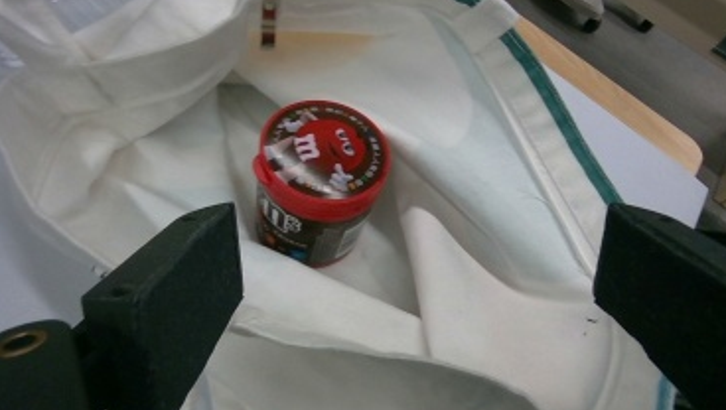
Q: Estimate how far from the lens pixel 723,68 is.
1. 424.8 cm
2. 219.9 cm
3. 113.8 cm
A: 3
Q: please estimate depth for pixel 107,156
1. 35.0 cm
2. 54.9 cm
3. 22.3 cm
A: 3
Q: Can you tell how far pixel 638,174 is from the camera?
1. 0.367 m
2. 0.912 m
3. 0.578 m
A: 1
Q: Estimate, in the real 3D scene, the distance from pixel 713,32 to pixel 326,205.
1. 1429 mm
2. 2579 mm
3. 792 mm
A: 1
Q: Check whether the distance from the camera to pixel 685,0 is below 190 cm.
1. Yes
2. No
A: 1
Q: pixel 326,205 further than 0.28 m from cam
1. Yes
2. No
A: 2
